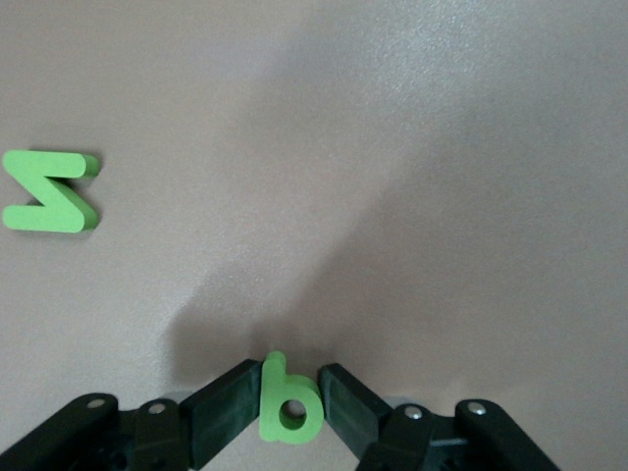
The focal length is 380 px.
Input: Can you tell how far the small green letter near [287, 417] is from the camera?
a. 56.3 centimeters b. 23.0 centimeters c. 36.0 centimeters d. 14.7 centimeters
Output: d
Input: How far back from the lens is point [497, 81]?
a. 29.9 centimeters b. 6.6 centimeters c. 14.0 centimeters
Output: c
Input: What depth does the camera see point [610, 217] at?
a. 14.1 centimeters b. 19.9 centimeters
Output: a
Input: Point [282, 249] closer than 29 centimeters to the lens?
a. Yes b. No
Output: a
Input: What depth would a depth sensor at the camera report for point [171, 124]?
a. 29.9 centimeters b. 7.1 centimeters c. 14.5 centimeters d. 3.4 centimeters
Output: c
Input: How far is point [421, 293] from the small green letter near [287, 417]?
a. 7.0 centimeters b. 3.7 centimeters
Output: a
Input: From this vantage point, how far off is point [328, 103]?
a. 14.3 centimeters b. 1.7 centimeters c. 7.0 centimeters d. 3.4 centimeters
Output: a
Input: how far away is point [284, 302] from the camera in this shot
a. 14.8 centimeters b. 6.8 centimeters
Output: a
